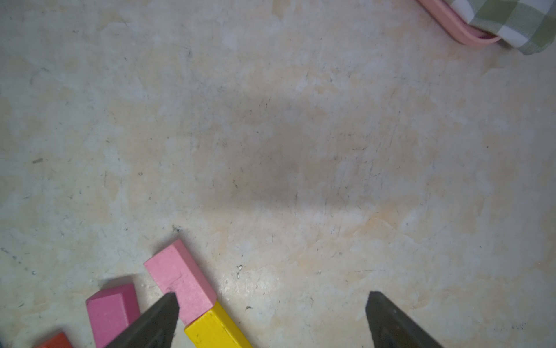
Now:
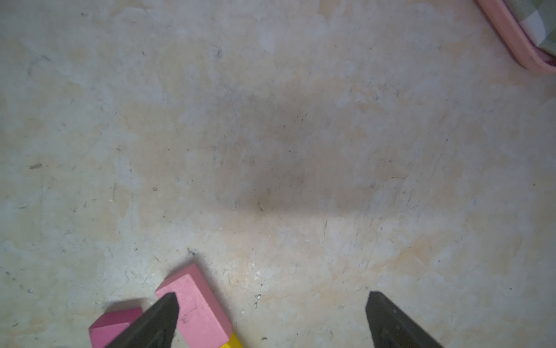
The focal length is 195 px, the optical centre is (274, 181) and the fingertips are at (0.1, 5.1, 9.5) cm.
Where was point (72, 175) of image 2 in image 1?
[69, 166]
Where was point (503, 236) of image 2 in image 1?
[466, 197]
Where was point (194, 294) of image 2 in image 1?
[179, 264]
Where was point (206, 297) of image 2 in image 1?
[191, 268]
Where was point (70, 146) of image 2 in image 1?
[66, 141]
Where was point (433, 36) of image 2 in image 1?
[375, 24]
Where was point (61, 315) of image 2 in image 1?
[62, 294]
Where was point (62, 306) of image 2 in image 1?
[63, 286]
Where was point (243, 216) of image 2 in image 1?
[220, 193]
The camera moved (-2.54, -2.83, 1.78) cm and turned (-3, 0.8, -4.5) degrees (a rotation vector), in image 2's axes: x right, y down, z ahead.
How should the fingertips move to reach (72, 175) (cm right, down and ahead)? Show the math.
Match in image 1: (69, 166)
Lens distortion: small
Without the rotation = (69, 166) rotated by (3, -0.8, 4.5) degrees = (64, 139)
Disparity in y = 139 − 175 = -36 px
Pixels from centre = 139 − 181 = -42 px
Depth = (focal length × move down − pixels from centre × move ahead) / disparity = (195 × (-2.83) − (-42) × 1.78) / (-36) = (-551.85 − (-74.76)) / (-36) = -477.09 / (-36) = 13.3 cm
Right of the camera = (x − centre x) × depth / focal length = (72 − 274) × 13.3 / 195 = -13.8 cm
Down from the camera = (y − centre y) × depth / focal length = (175 − 181) × 13.3 / 195 = -0.4 cm
Offset = (right, down, depth) − fingertips = (-13.8, -0.4, 13.3) − (0.1, 5.1, 9.5) = (-13.9, -5.5, 3.8) cm
Would the fingertips close on that exact spot? no
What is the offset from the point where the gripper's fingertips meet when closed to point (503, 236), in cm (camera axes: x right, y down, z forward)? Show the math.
Match in image 1: (466, 197)
Lens distortion: small
Without the rotation = (466, 197) rotated by (3, -0.8, 4.5) degrees = (458, 201)
Disparity in x = 458 − 503 = -45 px
Pixels from centre = 458 − 274 = 184 px
Depth = (focal length × move right − pixels from centre × move ahead) / disparity = (195 × (-2.54) − 184 × 1.78) / (-45) = (-495.3 − 327.52) / (-45) = -822.82 / (-45) = 18.3 cm
Right of the camera ≈ 21.6 cm
Down from the camera ≈ 4.8 cm
Offset = (right, down, depth) − fingertips = (21.6, 4.8, 18.3) − (0.1, 5.1, 9.5) = (21.5, -0.3, 8.8) cm
Would the fingertips close on that exact spot? no
